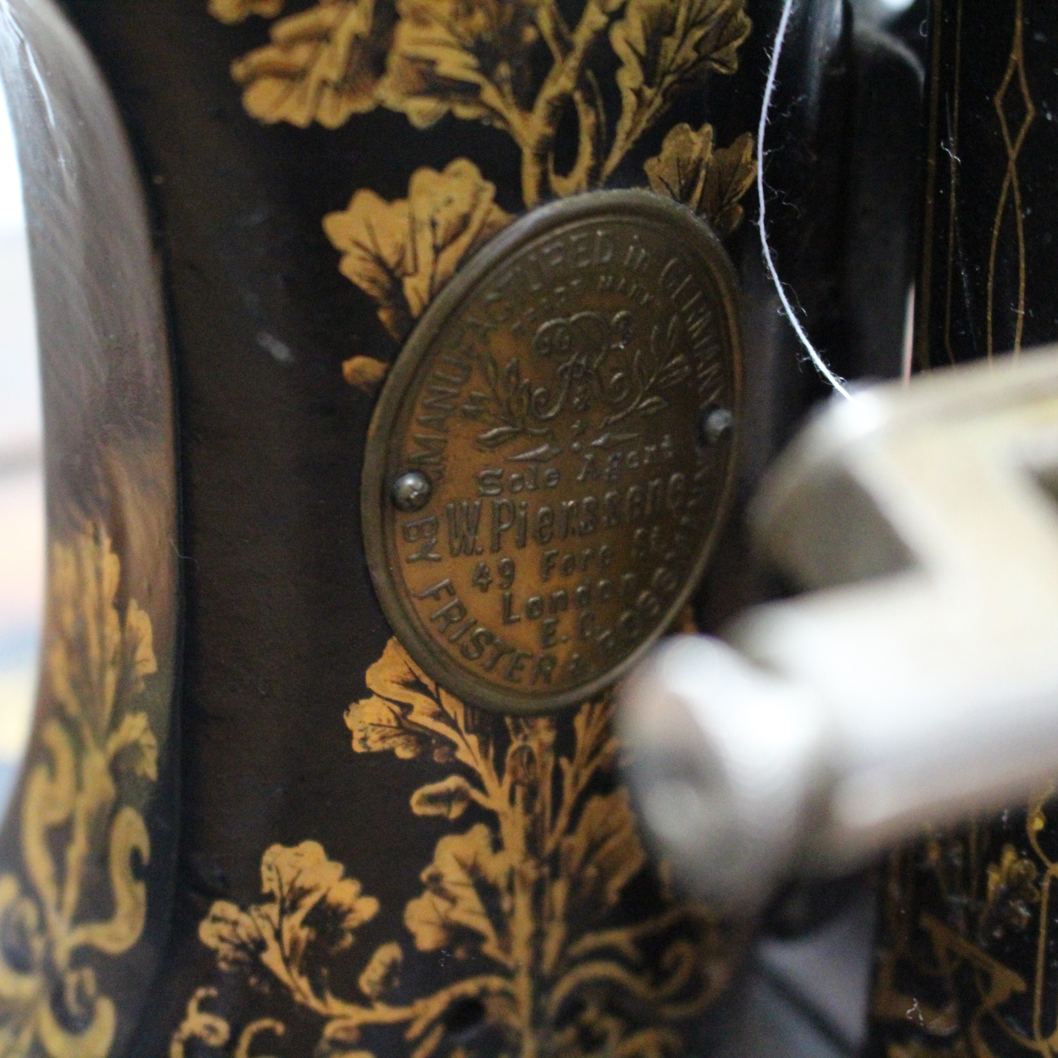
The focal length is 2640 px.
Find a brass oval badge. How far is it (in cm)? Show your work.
Location: (557, 452)
Edge pixels: (471, 700), (643, 191)
Apparent size = sqrt((643 - 471)**2 + (700 - 191)**2) = 537 px
Real size ~ 4.4 cm
Distance = focal length * real size / apparent size = 2640 * 4.4 / 537 = 21.6 cm
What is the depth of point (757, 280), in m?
0.223
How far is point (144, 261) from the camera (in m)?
0.209
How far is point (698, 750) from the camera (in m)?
0.150
